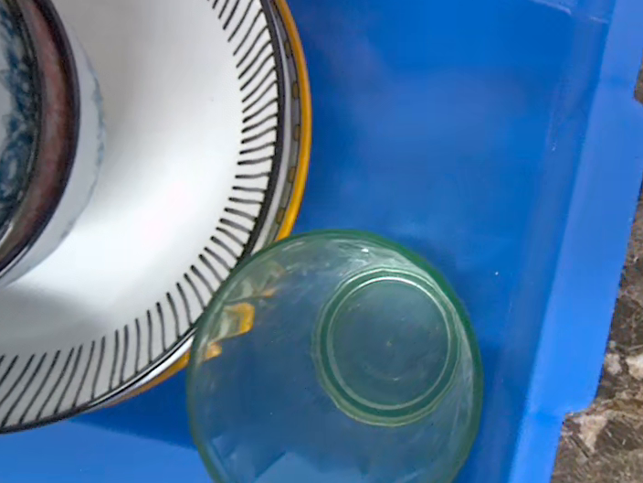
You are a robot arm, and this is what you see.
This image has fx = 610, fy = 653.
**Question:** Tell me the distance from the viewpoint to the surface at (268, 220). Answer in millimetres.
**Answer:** 230mm

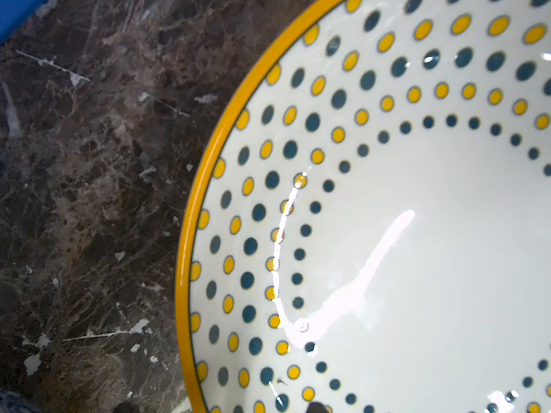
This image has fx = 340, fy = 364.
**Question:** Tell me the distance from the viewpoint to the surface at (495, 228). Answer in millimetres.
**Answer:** 155mm

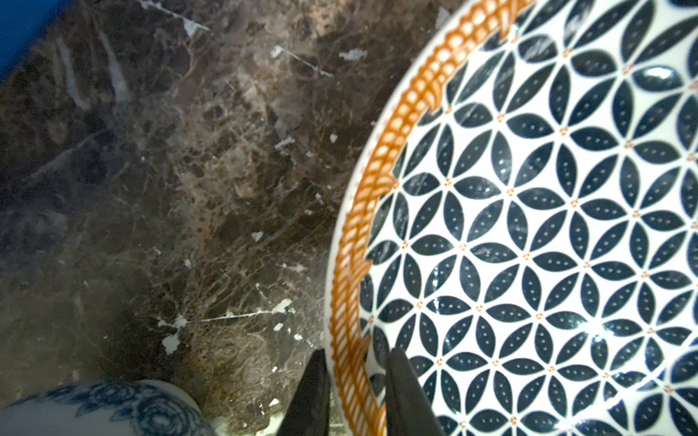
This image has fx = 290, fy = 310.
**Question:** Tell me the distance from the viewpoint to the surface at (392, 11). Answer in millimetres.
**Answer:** 105mm

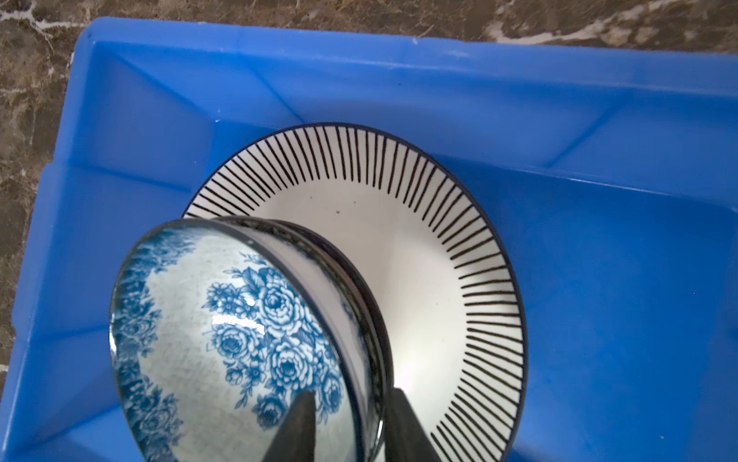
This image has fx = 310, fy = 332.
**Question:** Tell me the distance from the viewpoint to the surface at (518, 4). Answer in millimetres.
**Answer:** 201mm

